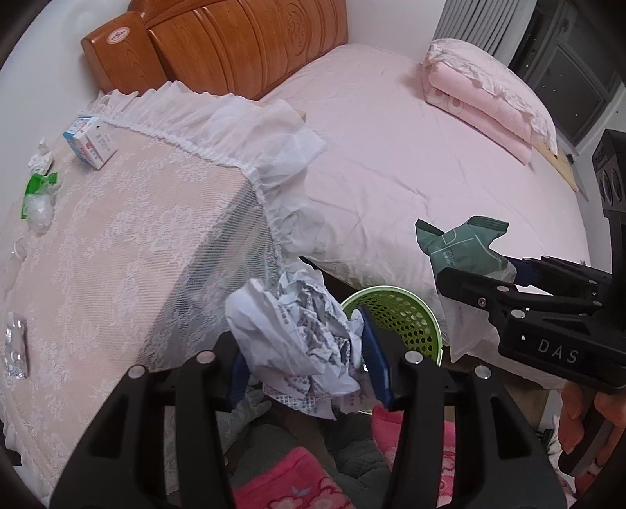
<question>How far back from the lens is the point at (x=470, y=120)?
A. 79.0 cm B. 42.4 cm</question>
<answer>A</answer>
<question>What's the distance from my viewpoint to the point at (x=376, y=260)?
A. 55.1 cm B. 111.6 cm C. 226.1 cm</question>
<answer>A</answer>
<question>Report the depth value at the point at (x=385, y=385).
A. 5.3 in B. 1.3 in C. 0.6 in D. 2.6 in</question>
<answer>D</answer>
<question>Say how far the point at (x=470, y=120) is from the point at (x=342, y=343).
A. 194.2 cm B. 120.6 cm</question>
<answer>B</answer>
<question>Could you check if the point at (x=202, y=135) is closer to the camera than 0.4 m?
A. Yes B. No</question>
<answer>A</answer>
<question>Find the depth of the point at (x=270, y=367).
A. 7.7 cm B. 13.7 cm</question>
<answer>A</answer>
